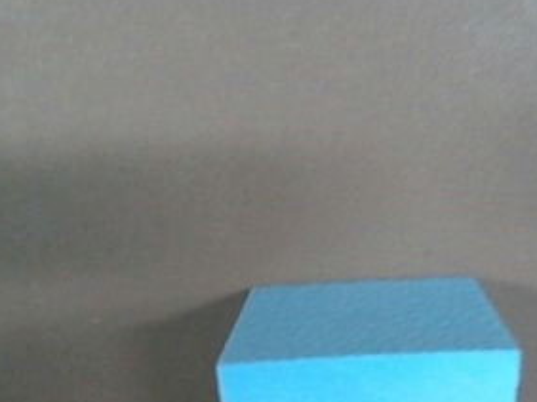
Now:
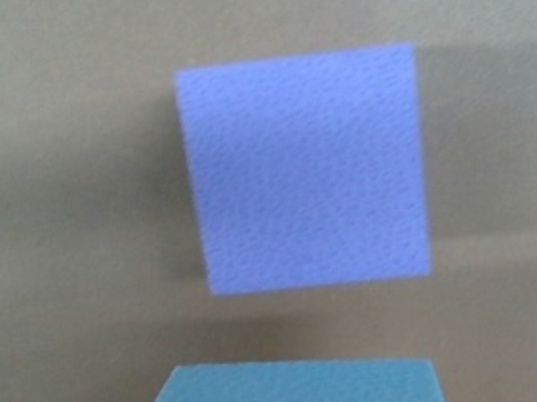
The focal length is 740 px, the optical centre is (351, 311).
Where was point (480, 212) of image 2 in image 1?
out of view
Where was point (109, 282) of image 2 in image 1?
out of view
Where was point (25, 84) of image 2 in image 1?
out of view
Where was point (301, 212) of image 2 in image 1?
out of view
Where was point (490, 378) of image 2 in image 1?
out of view
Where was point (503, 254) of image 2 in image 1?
out of view
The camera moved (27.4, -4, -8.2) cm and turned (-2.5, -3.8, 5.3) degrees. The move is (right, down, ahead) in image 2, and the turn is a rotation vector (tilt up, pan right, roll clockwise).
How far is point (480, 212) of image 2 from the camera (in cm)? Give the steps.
Same point in image 1: out of view, so can't triangulate
Depth by eye ≈ 25.2 cm
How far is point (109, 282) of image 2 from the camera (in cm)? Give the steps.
Same point in image 1: out of view, so can't triangulate
Depth by eye ≈ 26.4 cm
